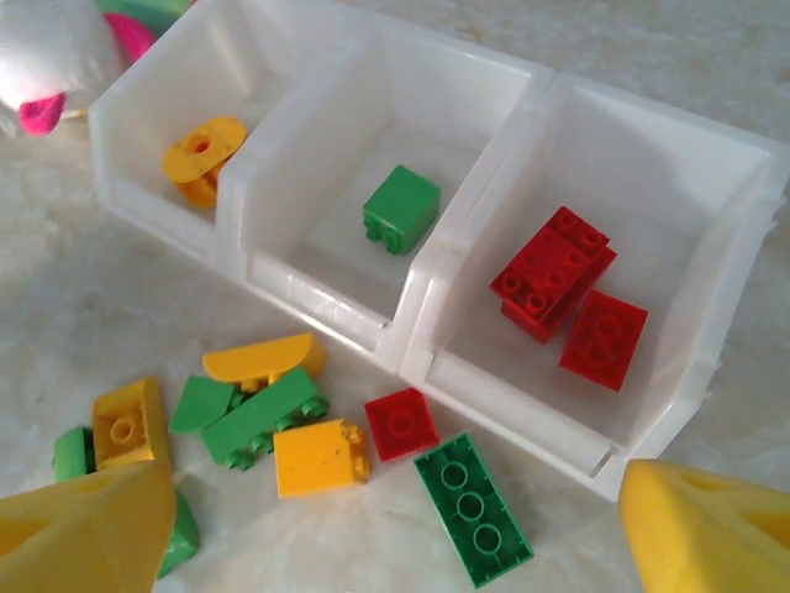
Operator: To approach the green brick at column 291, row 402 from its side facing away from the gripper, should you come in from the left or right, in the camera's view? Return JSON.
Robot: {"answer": "left"}
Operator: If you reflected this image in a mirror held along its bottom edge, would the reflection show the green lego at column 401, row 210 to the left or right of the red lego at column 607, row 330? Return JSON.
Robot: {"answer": "left"}
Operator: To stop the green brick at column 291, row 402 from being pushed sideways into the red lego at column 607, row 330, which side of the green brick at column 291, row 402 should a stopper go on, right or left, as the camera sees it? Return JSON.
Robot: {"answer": "right"}
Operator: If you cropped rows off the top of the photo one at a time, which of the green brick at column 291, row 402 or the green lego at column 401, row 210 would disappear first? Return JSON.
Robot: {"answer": "the green lego"}
